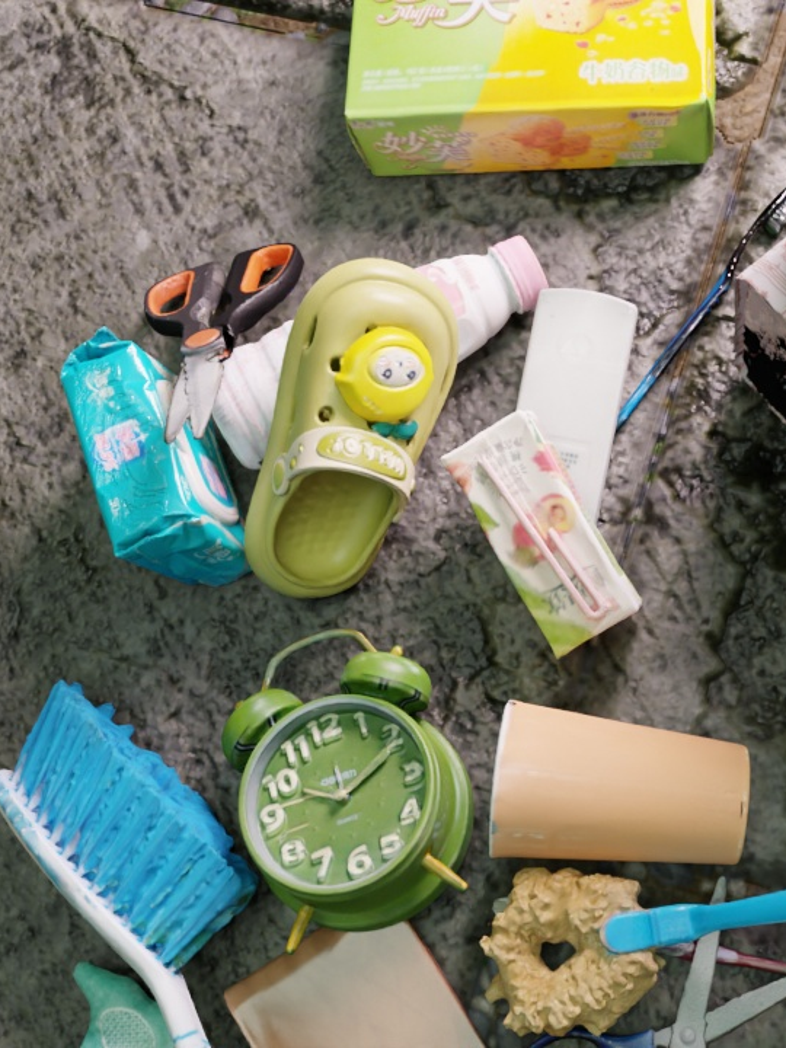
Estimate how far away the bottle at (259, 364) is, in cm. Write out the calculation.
Edge pixels: (214, 424), (536, 254)
True span ≈ 20.3 cm
Span in the image = sqrt((536 - 214)^2 + (424 - 254)^2) = 364 px
Focal length ≈ 1340 px
Distance from the camera = focal length * true span / span in the image = 1340 * 20.3 / 364 = 74.7 cm
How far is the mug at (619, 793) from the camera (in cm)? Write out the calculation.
Edge pixels: (491, 778), (749, 800)
True span ≈ 12.9 cm
Span in the image = sqrt((749 - 491)^2 + (800 - 778)^2) = 259 px
Distance from the camera = focal length * true span / span in the image = 1340 * 12.9 / 259 = 66.7 cm
